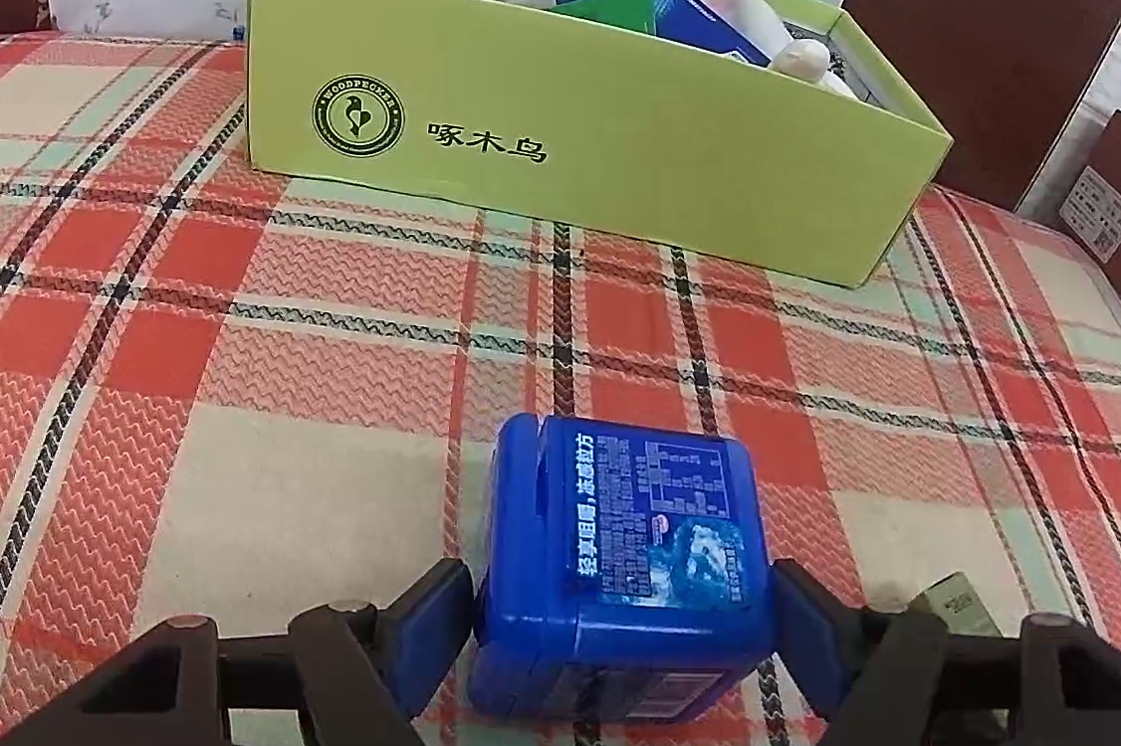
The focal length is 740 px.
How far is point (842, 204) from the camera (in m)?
0.291
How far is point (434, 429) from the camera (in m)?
0.209
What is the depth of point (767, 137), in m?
0.267
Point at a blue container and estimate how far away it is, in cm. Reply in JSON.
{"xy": [626, 598], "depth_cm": 13.1}
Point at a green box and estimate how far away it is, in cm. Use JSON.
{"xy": [620, 131], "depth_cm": 26.4}
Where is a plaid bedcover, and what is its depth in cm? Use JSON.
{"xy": [139, 378], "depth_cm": 18.8}
